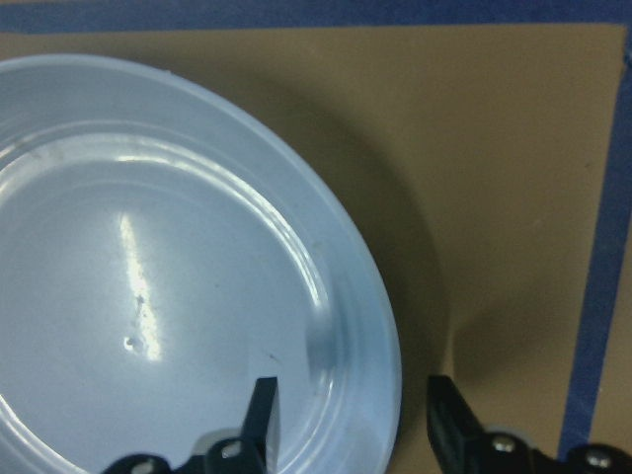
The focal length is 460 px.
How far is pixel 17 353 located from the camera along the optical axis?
0.187 meters

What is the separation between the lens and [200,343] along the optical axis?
172mm

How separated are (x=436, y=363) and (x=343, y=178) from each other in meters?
0.074

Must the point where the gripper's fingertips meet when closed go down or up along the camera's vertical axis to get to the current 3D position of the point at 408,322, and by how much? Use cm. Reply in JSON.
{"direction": "up", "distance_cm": 2.8}

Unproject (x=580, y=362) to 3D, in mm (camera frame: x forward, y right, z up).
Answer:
(157, 90, -43)

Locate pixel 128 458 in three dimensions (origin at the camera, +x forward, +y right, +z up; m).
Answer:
(0.104, -0.043, -0.050)

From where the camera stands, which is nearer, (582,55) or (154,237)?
(582,55)

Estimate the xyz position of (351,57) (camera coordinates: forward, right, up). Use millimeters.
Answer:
(143, 10, 56)

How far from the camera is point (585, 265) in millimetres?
149

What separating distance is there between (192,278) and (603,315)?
14.1 cm

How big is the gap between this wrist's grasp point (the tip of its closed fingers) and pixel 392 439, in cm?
2.0

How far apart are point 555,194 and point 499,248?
0.024 metres

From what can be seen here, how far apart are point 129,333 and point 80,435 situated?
0.058 metres

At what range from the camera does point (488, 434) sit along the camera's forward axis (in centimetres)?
11.4

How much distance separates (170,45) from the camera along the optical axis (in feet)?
0.490

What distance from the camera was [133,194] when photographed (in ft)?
0.524

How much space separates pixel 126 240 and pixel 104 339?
43 millimetres

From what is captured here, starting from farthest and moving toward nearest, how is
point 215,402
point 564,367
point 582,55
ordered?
1. point 215,402
2. point 564,367
3. point 582,55

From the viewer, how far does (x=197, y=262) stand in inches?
6.44

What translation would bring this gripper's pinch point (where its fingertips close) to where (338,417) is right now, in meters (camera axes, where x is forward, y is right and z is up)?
(0.008, -0.004, -0.008)

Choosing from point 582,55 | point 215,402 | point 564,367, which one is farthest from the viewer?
point 215,402

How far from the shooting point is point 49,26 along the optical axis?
15.3cm

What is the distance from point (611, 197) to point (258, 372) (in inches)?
5.26

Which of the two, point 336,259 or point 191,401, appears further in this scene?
point 191,401

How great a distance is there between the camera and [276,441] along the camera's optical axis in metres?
0.138

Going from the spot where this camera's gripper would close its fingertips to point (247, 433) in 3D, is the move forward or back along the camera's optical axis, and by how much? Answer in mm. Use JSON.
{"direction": "back", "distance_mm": 41}

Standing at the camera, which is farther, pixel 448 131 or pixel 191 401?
pixel 191 401
